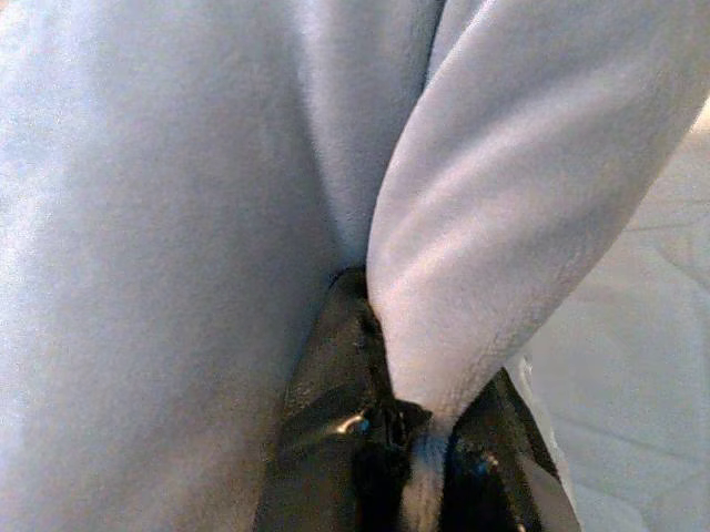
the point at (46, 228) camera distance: 7.3 cm
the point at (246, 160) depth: 7.9 cm
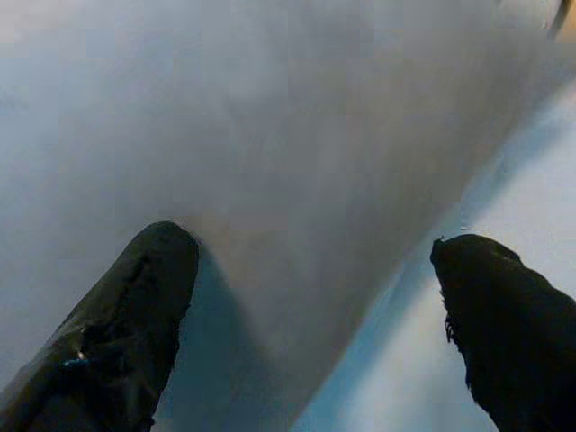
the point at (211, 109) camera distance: 10.7 cm
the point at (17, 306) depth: 8.9 cm
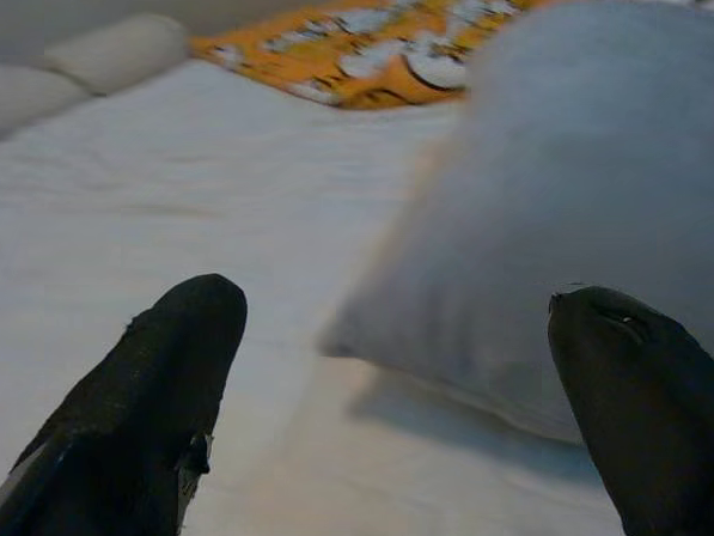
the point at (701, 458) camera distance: 6.2 cm
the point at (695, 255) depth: 18.6 cm
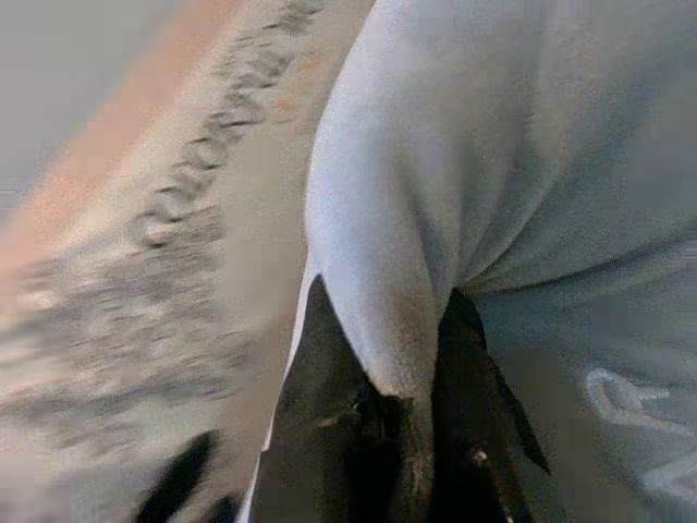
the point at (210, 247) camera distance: 65.0 cm
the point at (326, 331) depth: 6.2 cm
